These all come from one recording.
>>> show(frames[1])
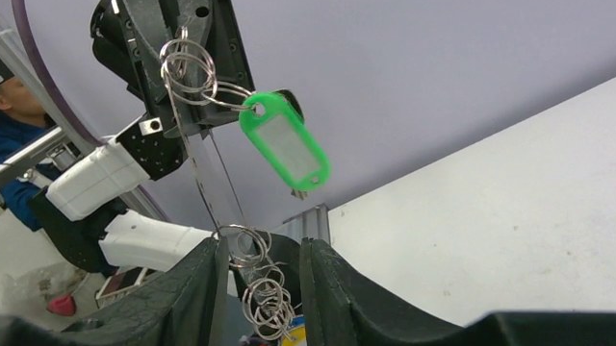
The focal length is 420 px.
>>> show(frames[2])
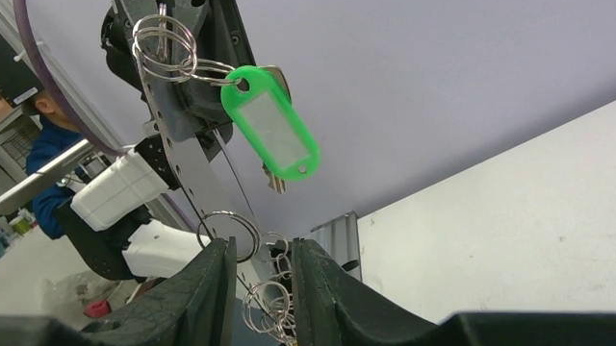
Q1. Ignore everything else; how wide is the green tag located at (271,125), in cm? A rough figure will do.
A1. 2 centimeters

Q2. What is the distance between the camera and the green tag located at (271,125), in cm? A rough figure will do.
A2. 15 centimeters

